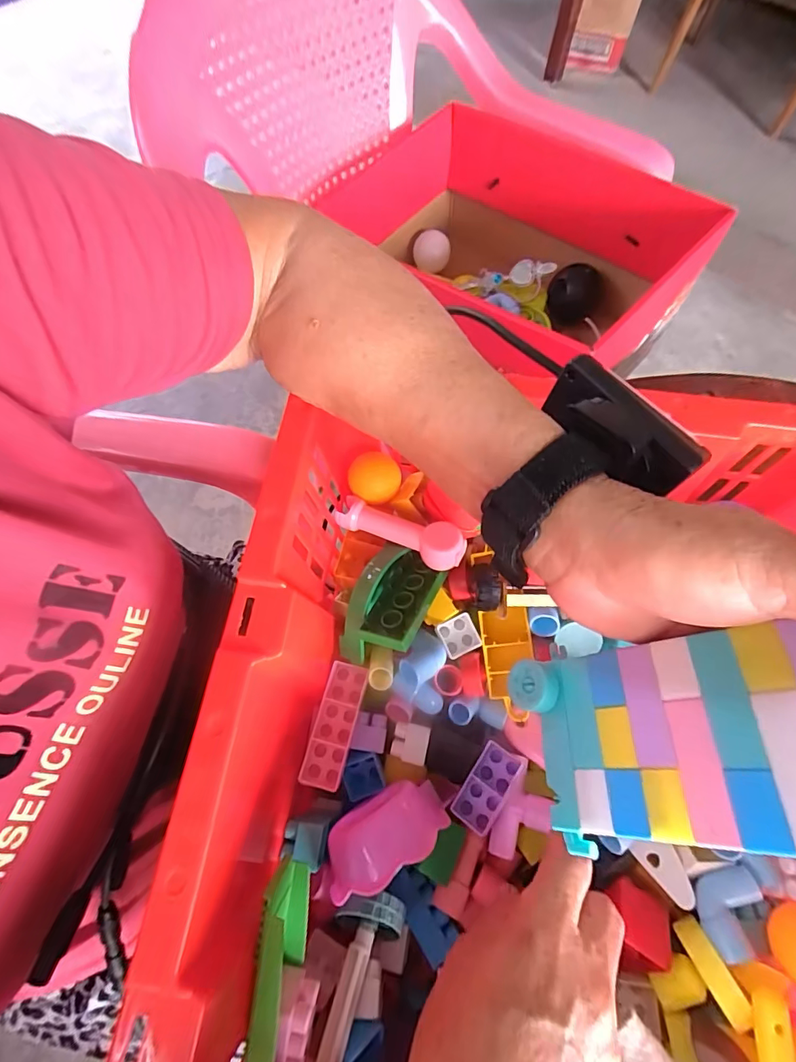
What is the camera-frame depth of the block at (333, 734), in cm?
28.8
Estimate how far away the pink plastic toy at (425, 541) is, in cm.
30.3
